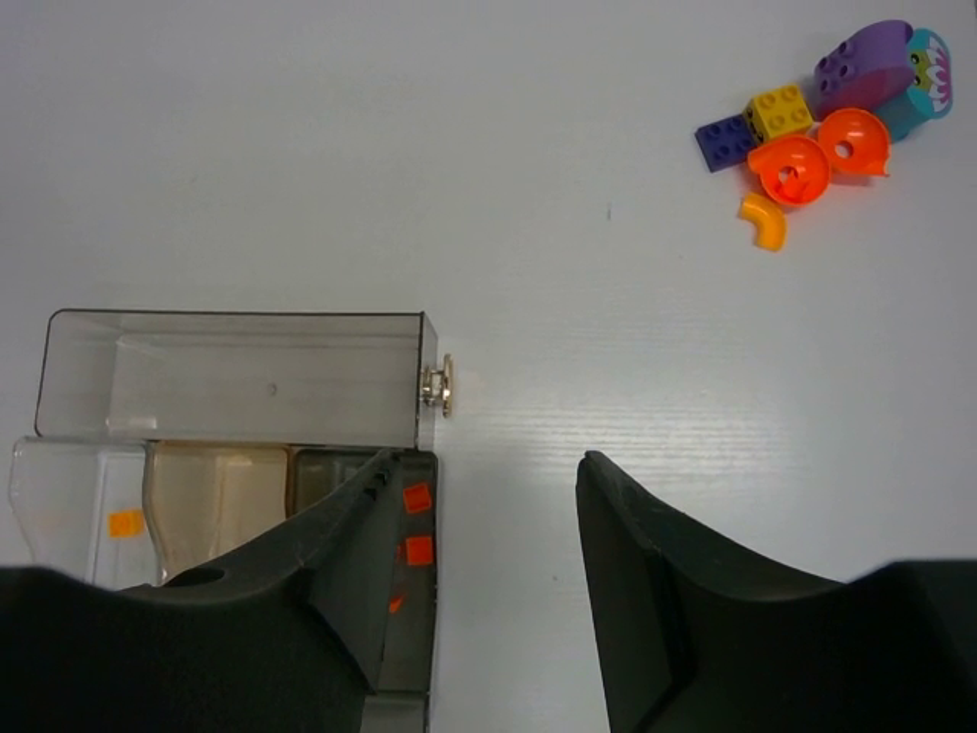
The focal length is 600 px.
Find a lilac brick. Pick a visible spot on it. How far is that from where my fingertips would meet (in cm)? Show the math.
Where the fingertips would meet: pixel (487, 464), depth ≈ 14.9 cm
Lilac brick: pixel (866, 72), depth ≈ 36.6 cm
Ahead = object depth − fingertip depth = 36.6 − 14.9 = 21.7 cm
Right of the fingertips ≈ 23.1 cm
Down from the fingertips ≈ -20.7 cm
Total distance = √(ahead² + right² + down²) = √(21.7² + 23.1² + (-20.7)²) = 37.9 cm
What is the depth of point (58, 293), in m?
0.41
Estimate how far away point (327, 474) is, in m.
0.34
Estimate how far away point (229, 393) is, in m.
0.40
